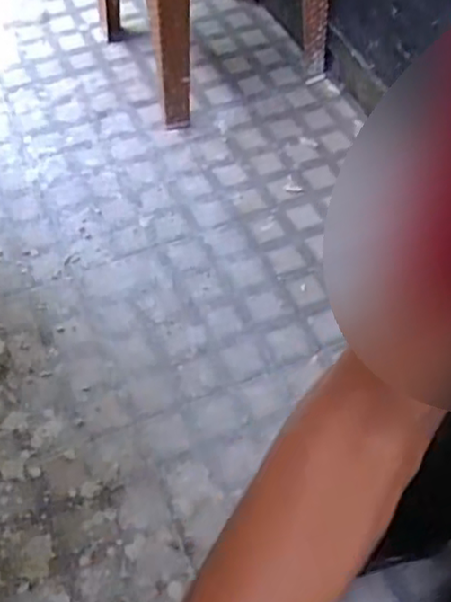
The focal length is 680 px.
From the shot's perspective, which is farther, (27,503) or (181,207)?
(181,207)

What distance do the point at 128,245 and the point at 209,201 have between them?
0.219 metres

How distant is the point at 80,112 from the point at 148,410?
85.3 cm

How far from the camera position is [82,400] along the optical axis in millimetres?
1302

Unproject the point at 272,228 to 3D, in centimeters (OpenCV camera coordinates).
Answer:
(10.7, -16.3, 154.7)

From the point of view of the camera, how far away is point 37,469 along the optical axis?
1.224 meters

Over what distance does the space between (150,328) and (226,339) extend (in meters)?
0.158

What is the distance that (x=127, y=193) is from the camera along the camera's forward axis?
1.594 m

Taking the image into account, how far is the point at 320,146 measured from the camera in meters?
1.695

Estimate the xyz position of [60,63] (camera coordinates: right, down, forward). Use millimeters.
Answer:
(-435, -627, 1816)

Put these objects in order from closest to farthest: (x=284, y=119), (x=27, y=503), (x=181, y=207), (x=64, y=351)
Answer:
(x=27, y=503) → (x=64, y=351) → (x=181, y=207) → (x=284, y=119)

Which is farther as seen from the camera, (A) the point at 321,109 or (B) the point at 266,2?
(B) the point at 266,2

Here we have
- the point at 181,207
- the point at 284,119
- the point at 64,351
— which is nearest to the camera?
the point at 64,351

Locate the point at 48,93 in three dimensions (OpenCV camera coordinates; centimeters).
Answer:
(-45.4, -53.2, 176.6)

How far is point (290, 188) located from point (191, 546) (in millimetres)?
860

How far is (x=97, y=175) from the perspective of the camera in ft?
5.343

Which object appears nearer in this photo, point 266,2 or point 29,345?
point 29,345

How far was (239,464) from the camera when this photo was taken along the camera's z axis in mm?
1232

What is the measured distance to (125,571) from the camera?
1122 millimetres

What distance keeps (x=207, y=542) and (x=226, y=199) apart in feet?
2.573

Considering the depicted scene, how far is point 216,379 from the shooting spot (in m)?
1.326

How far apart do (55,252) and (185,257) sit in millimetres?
294

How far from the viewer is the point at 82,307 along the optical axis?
142.4cm
